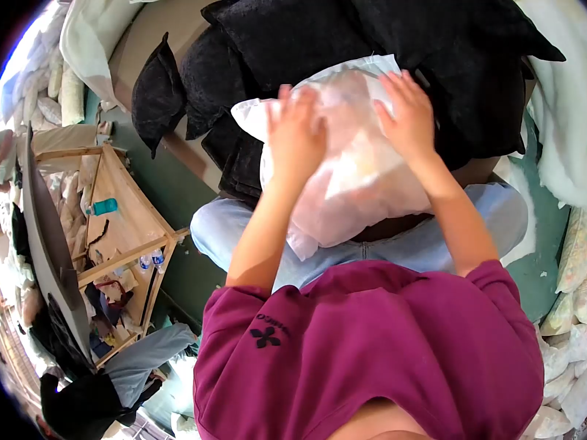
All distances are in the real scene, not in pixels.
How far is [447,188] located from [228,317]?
0.384m

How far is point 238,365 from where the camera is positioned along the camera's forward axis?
0.206 m

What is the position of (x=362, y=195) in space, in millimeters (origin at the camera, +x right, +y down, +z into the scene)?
(125, -46, 397)

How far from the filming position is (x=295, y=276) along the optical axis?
50.0 centimetres

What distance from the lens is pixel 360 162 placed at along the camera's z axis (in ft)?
1.223

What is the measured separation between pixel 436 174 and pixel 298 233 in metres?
0.302

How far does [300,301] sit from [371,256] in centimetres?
21.2

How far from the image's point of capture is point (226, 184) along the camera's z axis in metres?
0.572

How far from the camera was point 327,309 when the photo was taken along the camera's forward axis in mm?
328

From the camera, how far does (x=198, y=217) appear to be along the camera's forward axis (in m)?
0.527

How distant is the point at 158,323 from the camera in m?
1.481

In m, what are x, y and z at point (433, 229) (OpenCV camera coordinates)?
(0.312, 0.020, 0.435)

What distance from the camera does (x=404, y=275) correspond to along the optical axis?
1.223 feet

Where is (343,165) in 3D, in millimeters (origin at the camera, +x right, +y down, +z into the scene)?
(86, -96, 380)

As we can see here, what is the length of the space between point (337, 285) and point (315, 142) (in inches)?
10.49

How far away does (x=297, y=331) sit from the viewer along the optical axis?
28.2 centimetres

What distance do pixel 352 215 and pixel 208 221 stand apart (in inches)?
12.82
